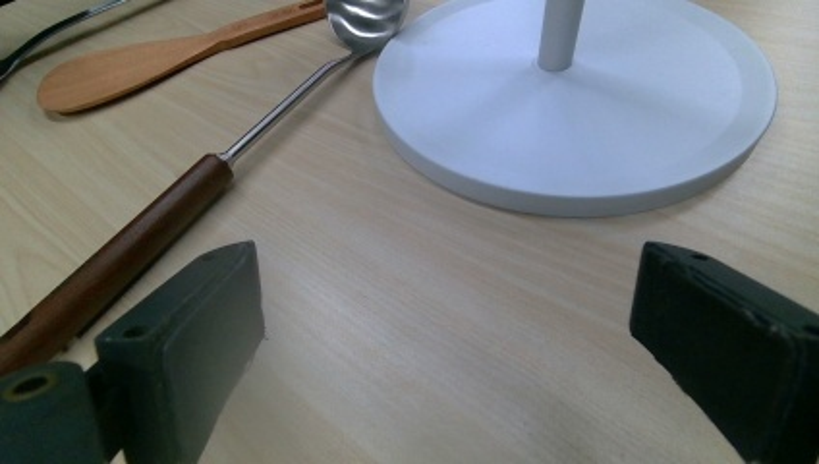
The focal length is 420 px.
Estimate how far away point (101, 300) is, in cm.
17.2
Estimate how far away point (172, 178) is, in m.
0.23
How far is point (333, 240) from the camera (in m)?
0.19
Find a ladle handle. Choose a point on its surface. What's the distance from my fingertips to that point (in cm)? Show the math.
Where the fingertips would meet: pixel (441, 263), depth ≈ 11.2 cm
Ladle handle: pixel (116, 252), depth ≈ 17.7 cm
Ahead = object depth − fingertip depth = 17.7 − 11.2 = 6.5 cm
Right of the fingertips ≈ -13.3 cm
Down from the fingertips ≈ 0.0 cm
Total distance = √(ahead² + right² + down²) = √(6.5² + (-13.3)² + 0.0²) = 14.8 cm
